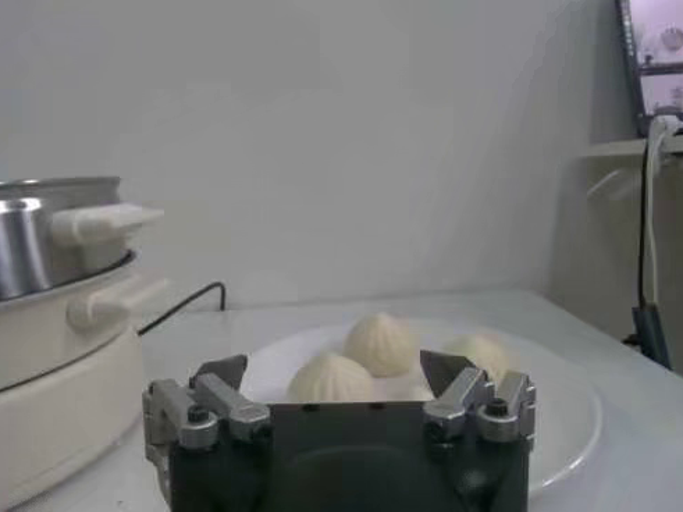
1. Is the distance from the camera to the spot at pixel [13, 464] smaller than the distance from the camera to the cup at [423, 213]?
Not found
2. Give the pixel coordinates of a baozi.
[381, 342]
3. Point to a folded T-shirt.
Not in frame
